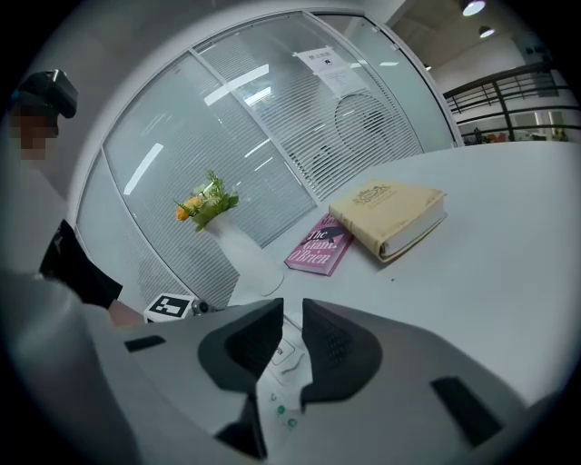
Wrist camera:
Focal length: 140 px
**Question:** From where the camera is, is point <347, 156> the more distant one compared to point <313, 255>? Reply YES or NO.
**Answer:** YES.

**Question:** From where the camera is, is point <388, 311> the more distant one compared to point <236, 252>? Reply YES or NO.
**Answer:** NO.

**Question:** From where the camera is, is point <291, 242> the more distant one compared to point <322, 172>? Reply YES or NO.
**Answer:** NO.

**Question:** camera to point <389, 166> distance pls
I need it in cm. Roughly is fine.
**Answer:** 54 centimetres.

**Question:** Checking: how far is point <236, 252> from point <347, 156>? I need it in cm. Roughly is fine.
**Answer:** 83 centimetres.

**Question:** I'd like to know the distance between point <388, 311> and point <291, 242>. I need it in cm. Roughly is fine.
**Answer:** 45 centimetres.

